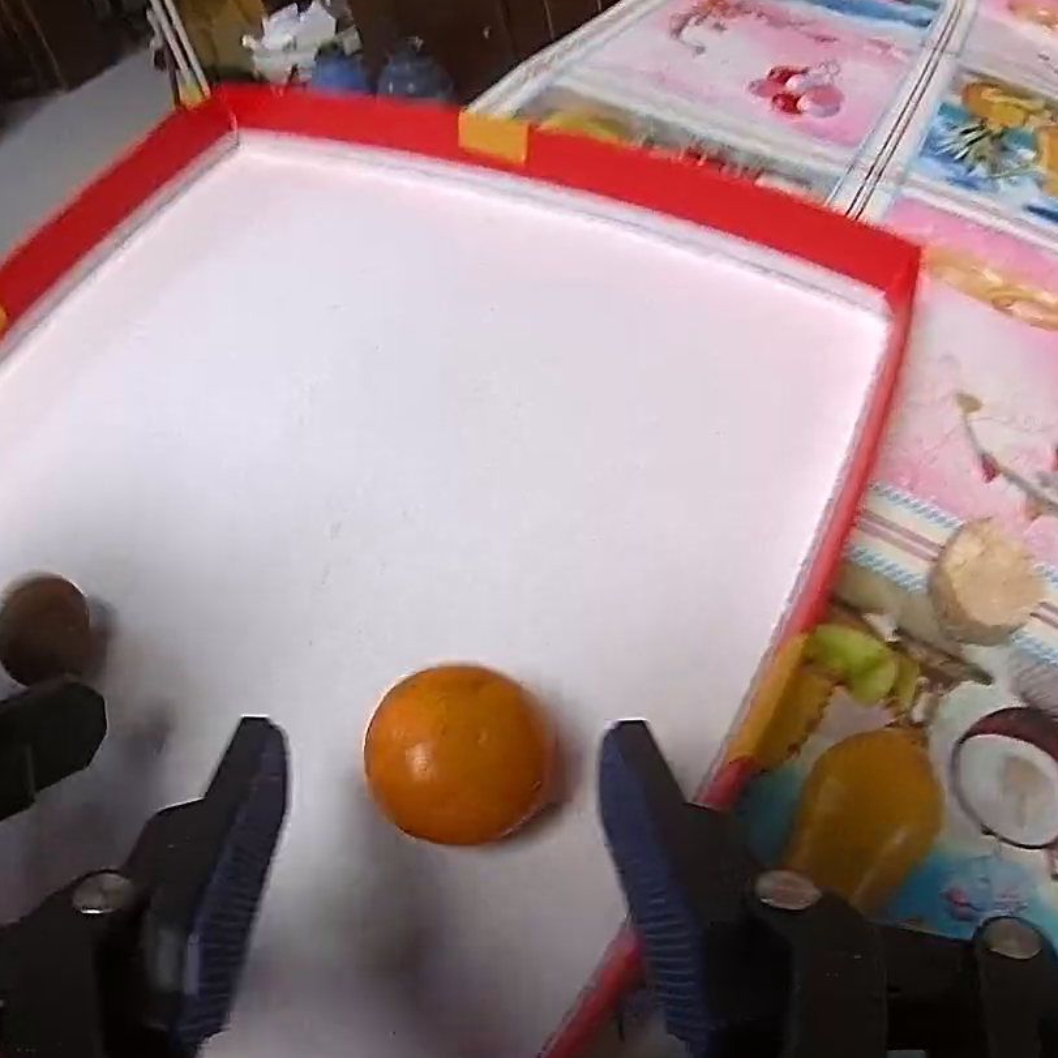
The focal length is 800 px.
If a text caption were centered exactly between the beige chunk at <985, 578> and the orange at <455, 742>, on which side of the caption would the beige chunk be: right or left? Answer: Right
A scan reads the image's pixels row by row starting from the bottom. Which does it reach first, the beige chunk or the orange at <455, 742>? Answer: The orange
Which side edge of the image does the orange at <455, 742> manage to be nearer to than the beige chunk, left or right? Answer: Left
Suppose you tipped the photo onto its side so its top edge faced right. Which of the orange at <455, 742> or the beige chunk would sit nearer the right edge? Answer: The beige chunk
